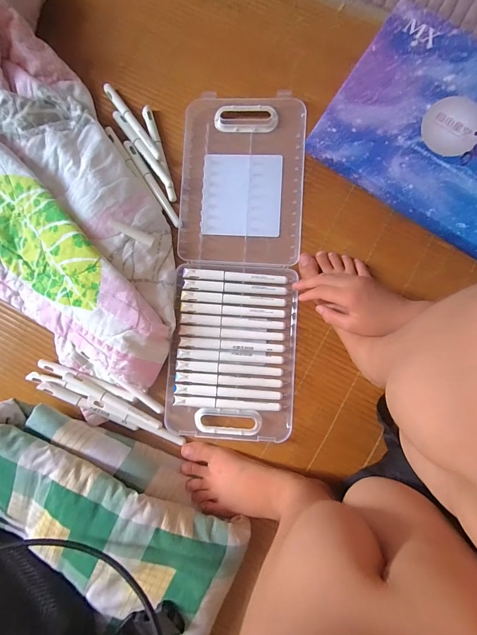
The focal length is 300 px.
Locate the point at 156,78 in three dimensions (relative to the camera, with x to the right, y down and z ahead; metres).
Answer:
(-0.114, -0.335, 0.424)

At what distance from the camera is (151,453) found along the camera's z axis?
387 millimetres

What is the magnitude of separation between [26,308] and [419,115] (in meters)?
0.528

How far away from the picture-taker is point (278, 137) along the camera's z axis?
40.1cm

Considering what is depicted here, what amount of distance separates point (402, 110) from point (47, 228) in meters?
0.436

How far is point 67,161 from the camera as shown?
0.373 metres

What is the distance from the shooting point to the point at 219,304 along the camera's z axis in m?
0.383

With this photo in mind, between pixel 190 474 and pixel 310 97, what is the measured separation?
0.507 meters

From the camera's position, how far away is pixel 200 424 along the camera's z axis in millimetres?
381

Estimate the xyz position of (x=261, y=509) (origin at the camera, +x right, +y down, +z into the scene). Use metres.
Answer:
(0.025, 0.210, 0.331)

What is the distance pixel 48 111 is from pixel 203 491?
1.681 feet

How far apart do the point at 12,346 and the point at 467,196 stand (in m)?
0.600

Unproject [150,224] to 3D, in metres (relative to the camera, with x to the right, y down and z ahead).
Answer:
(-0.110, -0.117, 0.381)

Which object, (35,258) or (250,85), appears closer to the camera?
(35,258)

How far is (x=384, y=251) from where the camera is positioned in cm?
38.9

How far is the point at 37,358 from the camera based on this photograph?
410mm

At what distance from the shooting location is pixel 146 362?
1.205ft

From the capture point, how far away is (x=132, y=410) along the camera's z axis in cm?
38.4

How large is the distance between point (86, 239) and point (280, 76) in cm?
33.1

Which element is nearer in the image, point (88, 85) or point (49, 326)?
point (49, 326)

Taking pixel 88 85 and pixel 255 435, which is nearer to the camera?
pixel 255 435
